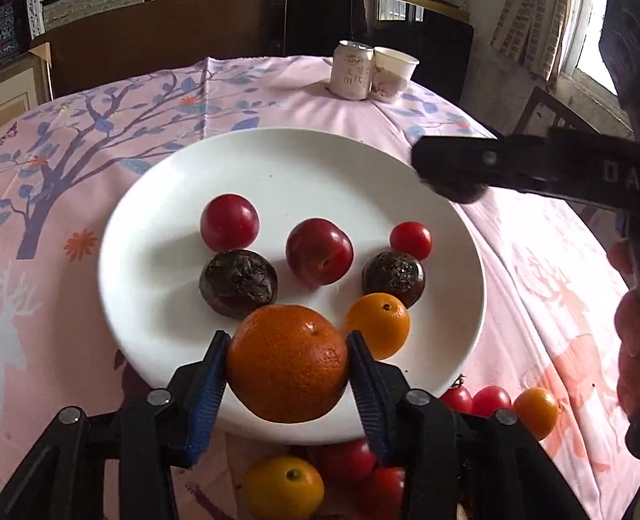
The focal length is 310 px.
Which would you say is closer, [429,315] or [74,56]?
[429,315]

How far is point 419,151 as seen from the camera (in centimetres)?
12.4

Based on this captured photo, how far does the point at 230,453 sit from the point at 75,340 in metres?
0.122

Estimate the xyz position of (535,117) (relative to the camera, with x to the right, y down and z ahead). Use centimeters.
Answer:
(65.2, -41.7, 68.0)

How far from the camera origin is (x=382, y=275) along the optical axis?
0.186 metres

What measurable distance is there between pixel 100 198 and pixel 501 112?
5.457ft

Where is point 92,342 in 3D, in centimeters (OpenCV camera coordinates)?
(-14.0, 5.2, 15.0)

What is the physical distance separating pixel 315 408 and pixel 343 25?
2.830m

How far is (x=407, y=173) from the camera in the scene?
260 millimetres

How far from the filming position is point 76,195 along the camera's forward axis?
0.223 m

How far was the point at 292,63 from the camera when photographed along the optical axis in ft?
1.708

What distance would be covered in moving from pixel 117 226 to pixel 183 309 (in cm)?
7.1

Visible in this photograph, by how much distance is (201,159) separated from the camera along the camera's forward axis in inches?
9.26

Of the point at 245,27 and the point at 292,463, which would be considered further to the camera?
the point at 245,27

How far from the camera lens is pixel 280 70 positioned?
0.485m

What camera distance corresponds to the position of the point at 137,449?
5.0 cm

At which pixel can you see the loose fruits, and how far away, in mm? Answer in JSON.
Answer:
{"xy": [283, 486], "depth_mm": 100}

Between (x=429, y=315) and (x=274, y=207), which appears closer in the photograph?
(x=429, y=315)
